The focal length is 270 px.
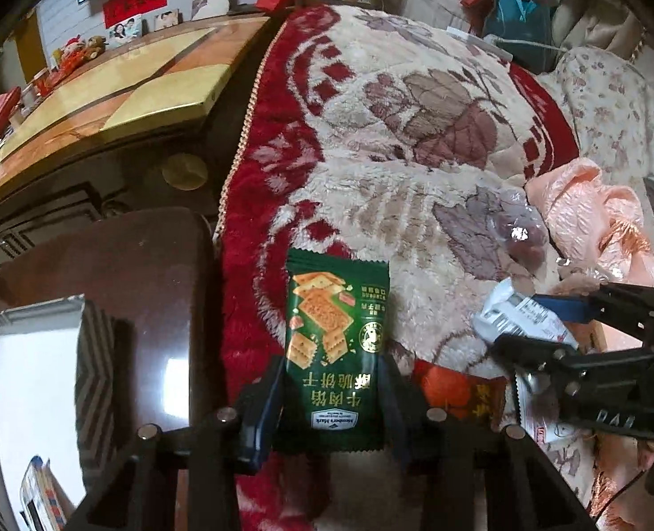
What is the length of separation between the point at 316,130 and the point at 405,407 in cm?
27.1

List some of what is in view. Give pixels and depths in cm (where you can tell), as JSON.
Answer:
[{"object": "green cracker packet", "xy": [337, 331], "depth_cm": 11.9}, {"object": "dark wooden stool", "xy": [125, 287], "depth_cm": 15.3}, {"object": "red-orange packet", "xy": [458, 390], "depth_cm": 12.3}, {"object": "glossy table", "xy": [112, 96]}, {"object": "white packet", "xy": [516, 315], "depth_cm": 15.1}]

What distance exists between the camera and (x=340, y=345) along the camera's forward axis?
11.7 cm

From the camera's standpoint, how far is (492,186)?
0.925 feet

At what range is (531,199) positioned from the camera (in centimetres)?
28.4

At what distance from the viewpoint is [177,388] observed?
126mm

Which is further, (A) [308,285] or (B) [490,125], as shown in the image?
(B) [490,125]

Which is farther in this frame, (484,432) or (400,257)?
(400,257)

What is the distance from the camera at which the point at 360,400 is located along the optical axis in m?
0.11

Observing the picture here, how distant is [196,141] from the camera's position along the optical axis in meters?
0.33

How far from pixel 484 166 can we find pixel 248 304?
0.32 m

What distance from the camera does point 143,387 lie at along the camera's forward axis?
123 mm

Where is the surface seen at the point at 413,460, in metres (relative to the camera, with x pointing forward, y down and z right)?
(0.058, 0.053, 0.024)

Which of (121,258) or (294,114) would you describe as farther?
(294,114)

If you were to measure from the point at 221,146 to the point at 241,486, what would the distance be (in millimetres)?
415

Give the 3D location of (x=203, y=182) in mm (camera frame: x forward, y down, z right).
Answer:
(395, -138, -196)

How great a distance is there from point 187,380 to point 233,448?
86 mm

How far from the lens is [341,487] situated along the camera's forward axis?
10.7cm
